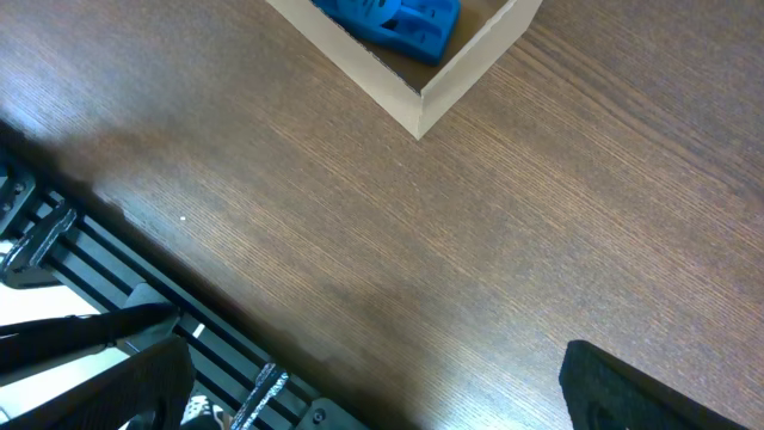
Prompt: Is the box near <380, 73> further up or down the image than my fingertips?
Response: up

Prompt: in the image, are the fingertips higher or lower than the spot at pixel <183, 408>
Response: higher

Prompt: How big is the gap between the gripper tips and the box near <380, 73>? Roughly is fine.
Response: 21 cm

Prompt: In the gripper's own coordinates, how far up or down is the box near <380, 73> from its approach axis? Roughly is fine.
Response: up by 5 cm

